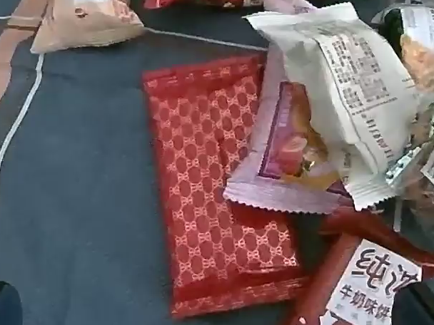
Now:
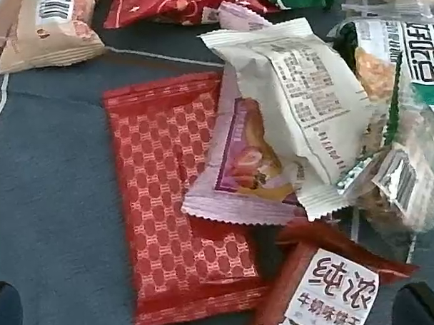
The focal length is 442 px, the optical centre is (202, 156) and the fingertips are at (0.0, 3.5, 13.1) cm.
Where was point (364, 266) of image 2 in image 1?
[407, 258]
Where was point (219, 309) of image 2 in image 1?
[257, 299]
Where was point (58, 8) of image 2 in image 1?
out of view
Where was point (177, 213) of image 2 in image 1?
[217, 199]
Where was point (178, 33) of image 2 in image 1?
[219, 15]
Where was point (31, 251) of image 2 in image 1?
[62, 237]
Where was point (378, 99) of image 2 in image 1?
[425, 88]
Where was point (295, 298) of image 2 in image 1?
[337, 290]
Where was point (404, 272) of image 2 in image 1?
out of view
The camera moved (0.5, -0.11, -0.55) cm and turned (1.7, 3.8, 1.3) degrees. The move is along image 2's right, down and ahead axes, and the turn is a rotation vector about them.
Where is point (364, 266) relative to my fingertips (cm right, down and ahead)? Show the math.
In image 1: (407, 258)
Lens distortion: too large to triangulate
Depth ≈ 15.9 cm
Right of the camera ≈ 6.3 cm
Down from the camera ≈ 4.3 cm
From the fingertips = (right, down, depth) - fingertips = (6.3, 4.3, 15.9) - (0.0, 3.5, 13.1) = (6.3, 0.8, 2.8) cm
Between the fingers? no
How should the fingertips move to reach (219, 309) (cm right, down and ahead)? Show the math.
In image 1: (257, 299)
Lens distortion: too large to triangulate
Depth ≈ 17.6 cm
Right of the camera ≈ 0.7 cm
Down from the camera ≈ 6.4 cm
From the fingertips = (right, down, depth) - fingertips = (0.7, 6.4, 17.6) - (0.0, 3.5, 13.1) = (0.7, 2.9, 4.5) cm
Between the fingers? no
